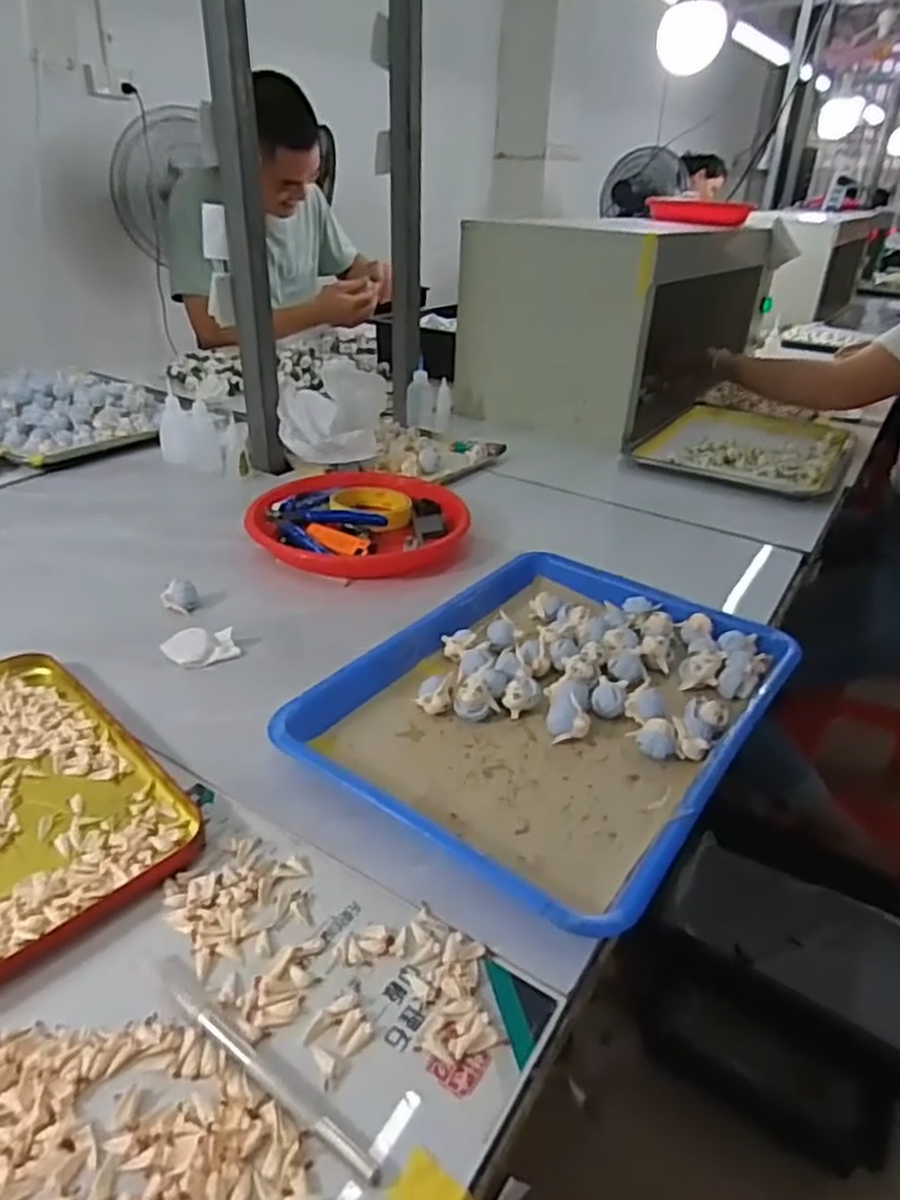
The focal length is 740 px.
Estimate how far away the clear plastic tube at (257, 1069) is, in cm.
31.6
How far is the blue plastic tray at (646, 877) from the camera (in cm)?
51.9
